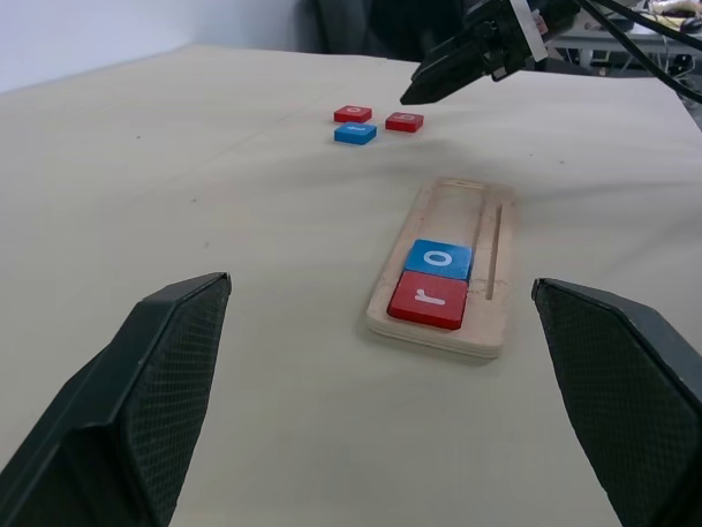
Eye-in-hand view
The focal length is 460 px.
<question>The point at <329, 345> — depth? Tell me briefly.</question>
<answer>21.0 centimetres, roughly.</answer>
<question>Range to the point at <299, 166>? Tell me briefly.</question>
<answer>39.0 centimetres or so.</answer>
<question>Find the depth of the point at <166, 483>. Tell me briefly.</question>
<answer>Approximately 7.0 centimetres.</answer>
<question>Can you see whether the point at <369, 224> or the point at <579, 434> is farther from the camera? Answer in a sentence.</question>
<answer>That's the point at <369, 224>.</answer>
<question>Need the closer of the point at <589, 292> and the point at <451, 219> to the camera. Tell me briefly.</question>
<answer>The point at <589, 292>.</answer>
